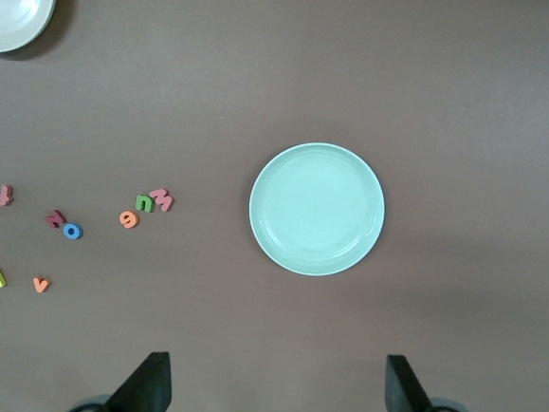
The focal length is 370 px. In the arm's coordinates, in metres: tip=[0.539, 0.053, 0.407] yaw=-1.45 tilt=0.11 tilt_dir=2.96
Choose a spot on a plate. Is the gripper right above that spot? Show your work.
Plate: at (317, 196)
Spot straight below the gripper: (304, 210)
Offset right in the picture ≈ 0.020 m
Offset up in the picture ≈ 0.021 m
Picture right, in the arm's axes = (cos(yaw), sin(yaw)) = (cos(-1.45), sin(-1.45)) = (0.121, -0.993)
Picture up, in the arm's axes = (-sin(yaw), cos(yaw)) = (0.993, 0.121)
Move = offset right · picture right + offset up · picture up = 0.020 · (0.121, -0.993) + 0.021 · (0.993, 0.121) = (0.023, -0.017) m
New position = tip + move = (0.539, 0.053) + (0.023, -0.017) = (0.562, 0.036) m
Length of the move = √(0.023² + (-0.017)²) = 0.029 m
Lined up (within 0.02 m)? 0.029 ≥ 0.02, so no
